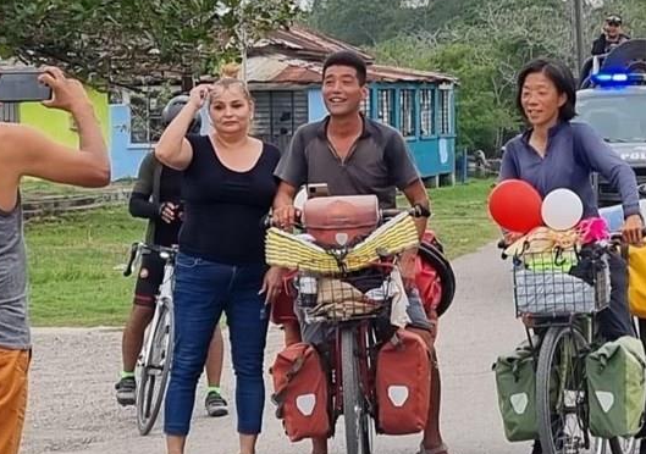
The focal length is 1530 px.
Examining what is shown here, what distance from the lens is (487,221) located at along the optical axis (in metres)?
26.4

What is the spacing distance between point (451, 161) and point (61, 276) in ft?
90.9

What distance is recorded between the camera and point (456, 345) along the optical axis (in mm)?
11786

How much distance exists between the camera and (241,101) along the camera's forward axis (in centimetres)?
726

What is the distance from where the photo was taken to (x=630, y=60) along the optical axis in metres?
17.7

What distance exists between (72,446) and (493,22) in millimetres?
56019

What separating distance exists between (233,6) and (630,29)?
3487cm

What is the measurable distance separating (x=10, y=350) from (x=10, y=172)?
2.00ft

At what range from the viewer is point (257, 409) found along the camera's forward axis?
7463 millimetres

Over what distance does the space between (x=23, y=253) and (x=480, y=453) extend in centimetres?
337

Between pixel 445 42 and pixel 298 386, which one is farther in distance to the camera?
pixel 445 42

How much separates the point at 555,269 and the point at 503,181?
1.81 feet

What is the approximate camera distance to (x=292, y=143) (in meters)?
7.36

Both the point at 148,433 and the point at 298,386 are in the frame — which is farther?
the point at 148,433

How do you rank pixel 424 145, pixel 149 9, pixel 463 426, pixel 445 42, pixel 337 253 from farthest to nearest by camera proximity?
pixel 445 42, pixel 424 145, pixel 149 9, pixel 463 426, pixel 337 253

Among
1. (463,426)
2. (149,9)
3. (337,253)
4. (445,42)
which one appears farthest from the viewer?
(445,42)

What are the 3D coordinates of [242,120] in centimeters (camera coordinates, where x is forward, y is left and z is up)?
(725, 38, 50)

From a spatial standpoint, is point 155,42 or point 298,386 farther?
point 155,42

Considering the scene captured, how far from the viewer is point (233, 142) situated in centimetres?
729

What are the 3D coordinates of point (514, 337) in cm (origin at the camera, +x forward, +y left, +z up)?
(1217, -152, -88)

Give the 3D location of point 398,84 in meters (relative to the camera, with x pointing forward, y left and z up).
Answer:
(41.13, -2.03, 3.81)

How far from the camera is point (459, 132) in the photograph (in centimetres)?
4877

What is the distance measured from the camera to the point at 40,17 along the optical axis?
67.3 feet
